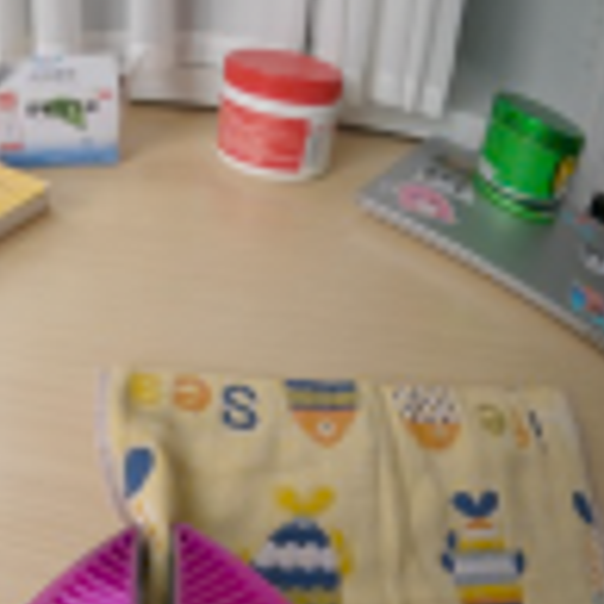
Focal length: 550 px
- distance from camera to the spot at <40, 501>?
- 18.7 centimetres or so.
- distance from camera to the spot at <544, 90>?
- 68.2 centimetres or so.
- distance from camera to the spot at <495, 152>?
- 43.8 centimetres or so.
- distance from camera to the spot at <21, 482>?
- 19.0 centimetres or so.
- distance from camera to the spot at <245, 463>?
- 21.7 centimetres or so.
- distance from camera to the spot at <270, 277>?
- 33.2 centimetres or so.
